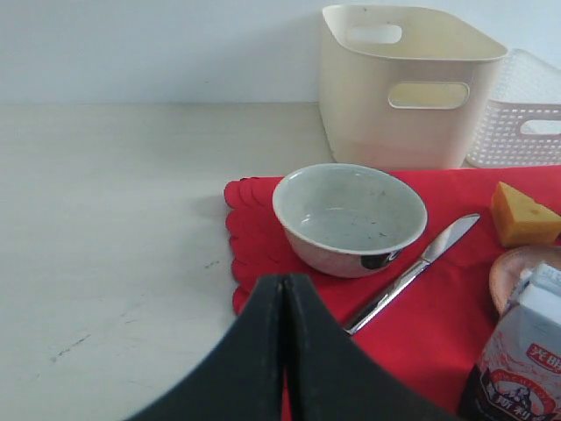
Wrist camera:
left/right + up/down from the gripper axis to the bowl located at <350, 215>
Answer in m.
0.065 m right and 0.092 m down
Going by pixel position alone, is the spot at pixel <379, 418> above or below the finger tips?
below
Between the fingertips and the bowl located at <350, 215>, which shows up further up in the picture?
the bowl located at <350, 215>
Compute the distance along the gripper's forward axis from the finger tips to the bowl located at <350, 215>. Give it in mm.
about 270 mm
